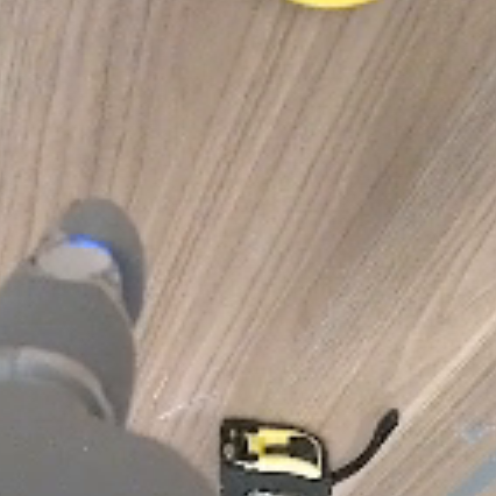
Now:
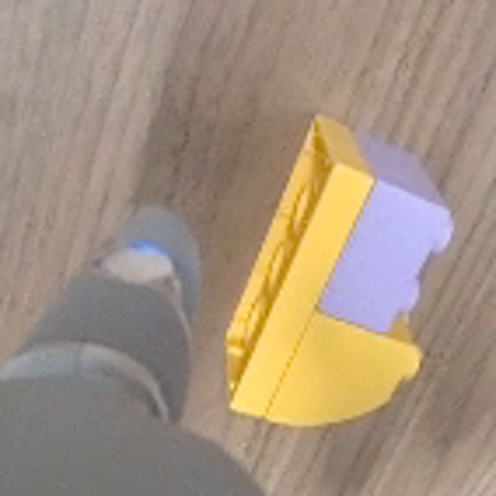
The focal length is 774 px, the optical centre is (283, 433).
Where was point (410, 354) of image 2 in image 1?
out of view
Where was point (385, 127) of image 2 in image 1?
out of view
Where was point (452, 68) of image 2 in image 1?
out of view
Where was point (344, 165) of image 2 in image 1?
out of view
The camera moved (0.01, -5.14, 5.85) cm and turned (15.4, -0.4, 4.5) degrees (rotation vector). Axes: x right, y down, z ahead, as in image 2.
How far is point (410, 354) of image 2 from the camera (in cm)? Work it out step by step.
In image 1: out of view, so can't triangulate
Depth ≈ 19.4 cm
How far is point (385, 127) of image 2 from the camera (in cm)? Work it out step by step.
In image 1: out of view, so can't triangulate
Depth ≈ 19.3 cm
